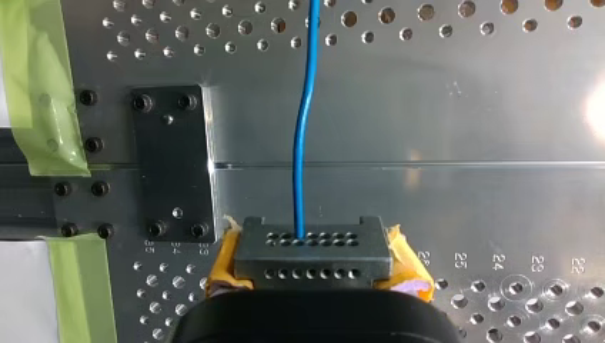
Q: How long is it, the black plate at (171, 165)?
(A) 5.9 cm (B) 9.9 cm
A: B
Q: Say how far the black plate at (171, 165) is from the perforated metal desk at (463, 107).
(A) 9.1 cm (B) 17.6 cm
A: B
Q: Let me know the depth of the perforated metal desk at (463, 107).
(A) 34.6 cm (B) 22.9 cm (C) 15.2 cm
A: B
